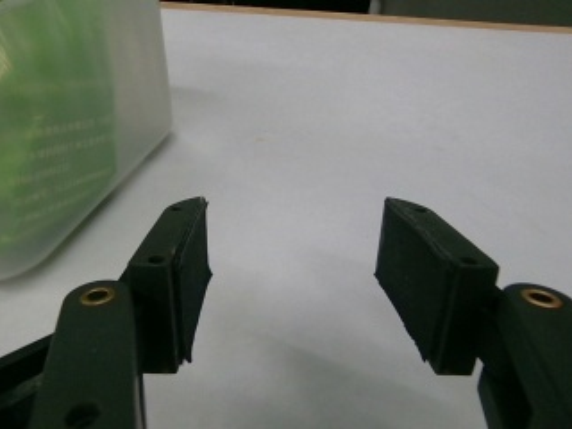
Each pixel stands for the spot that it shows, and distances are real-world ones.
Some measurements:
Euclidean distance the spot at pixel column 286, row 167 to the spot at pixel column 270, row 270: 65mm
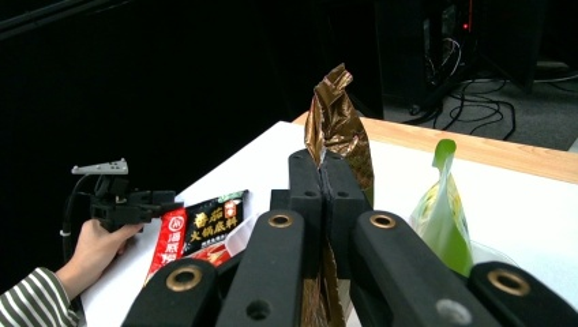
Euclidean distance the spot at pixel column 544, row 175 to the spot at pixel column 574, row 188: 43mm
